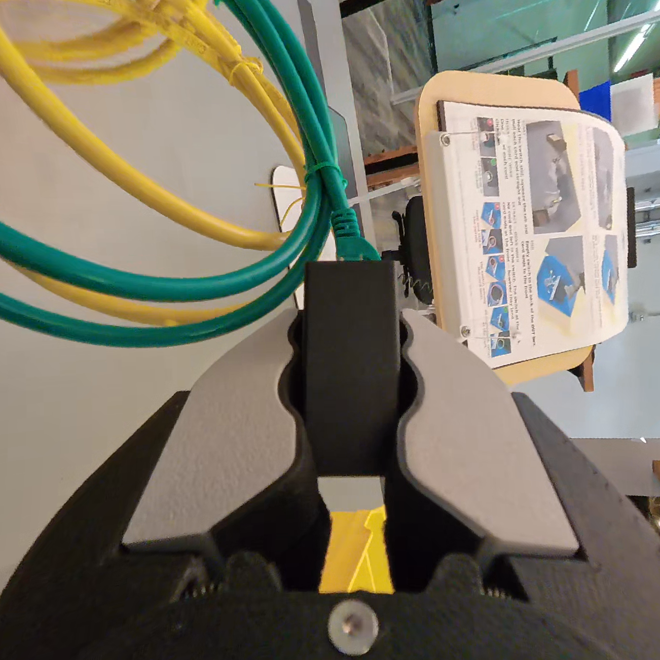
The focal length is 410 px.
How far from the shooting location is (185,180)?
32.7 centimetres

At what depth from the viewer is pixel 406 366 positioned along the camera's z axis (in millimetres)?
101

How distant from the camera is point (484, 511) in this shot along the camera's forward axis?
0.064 m

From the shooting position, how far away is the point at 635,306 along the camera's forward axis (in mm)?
4012

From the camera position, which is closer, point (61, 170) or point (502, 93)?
point (61, 170)

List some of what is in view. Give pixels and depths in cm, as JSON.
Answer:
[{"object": "switch", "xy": [349, 365], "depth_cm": 9.7}, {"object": "green plug", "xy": [349, 242], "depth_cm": 13.0}]

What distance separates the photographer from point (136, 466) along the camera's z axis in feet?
0.244

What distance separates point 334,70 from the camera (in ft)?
2.154

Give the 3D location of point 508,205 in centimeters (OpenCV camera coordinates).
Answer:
(20.2, -13.8, 45.3)

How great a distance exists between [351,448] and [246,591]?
4.2 cm

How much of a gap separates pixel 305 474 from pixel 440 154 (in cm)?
39.8

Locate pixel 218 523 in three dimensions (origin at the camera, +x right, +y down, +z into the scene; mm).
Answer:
(-17, 31, 64)

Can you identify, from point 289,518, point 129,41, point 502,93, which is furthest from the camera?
point 502,93

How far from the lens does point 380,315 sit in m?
0.100

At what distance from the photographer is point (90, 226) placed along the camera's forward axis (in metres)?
0.251

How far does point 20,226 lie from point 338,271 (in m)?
0.196

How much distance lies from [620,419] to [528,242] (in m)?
4.929

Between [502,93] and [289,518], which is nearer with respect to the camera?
[289,518]
